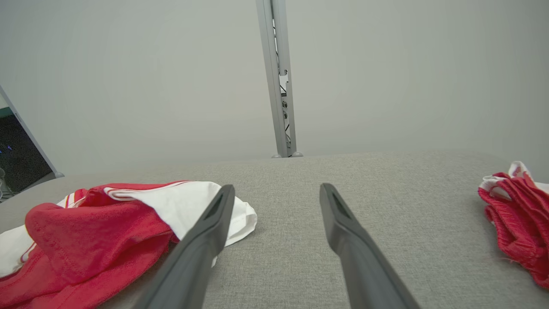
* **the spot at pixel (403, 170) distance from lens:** 0.331 metres
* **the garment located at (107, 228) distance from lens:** 0.184 metres
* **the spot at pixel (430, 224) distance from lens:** 0.227 metres
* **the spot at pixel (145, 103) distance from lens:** 0.676 metres
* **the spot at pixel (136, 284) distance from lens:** 0.200 metres
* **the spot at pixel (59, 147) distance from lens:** 0.785 metres
